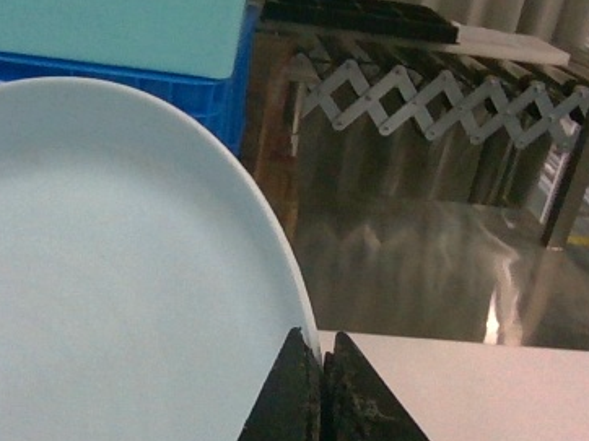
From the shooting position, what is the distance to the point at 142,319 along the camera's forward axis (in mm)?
140

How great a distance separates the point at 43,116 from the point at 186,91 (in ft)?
1.212

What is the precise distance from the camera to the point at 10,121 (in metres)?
0.162

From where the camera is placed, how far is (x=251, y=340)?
0.125 m

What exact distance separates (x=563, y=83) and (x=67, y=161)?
1.686 m

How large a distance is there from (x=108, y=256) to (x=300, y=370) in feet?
0.253

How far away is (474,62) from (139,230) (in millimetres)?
1636

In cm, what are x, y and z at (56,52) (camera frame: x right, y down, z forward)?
(-18.8, -13.2, 50.0)

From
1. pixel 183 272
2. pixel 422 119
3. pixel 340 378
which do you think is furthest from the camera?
pixel 422 119

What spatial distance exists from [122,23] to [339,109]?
109.1 cm

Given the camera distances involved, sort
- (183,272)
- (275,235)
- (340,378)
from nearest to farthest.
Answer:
(340,378), (275,235), (183,272)

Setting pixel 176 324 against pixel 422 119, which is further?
pixel 422 119

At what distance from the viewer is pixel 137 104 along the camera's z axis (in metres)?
0.144

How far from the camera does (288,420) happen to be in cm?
7.9

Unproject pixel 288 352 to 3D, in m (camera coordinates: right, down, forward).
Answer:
(-0.001, 0.018, 0.091)

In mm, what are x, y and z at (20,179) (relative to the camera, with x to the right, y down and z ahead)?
(-72, -11, 167)

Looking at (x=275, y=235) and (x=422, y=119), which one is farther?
(x=422, y=119)

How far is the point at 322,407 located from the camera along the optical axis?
0.088 metres

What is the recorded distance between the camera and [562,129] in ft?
5.366

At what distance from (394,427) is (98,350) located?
0.269ft

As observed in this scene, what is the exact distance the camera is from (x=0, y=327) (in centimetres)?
15.2

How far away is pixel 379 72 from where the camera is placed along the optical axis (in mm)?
1559

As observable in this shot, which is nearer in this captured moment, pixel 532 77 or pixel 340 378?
pixel 340 378
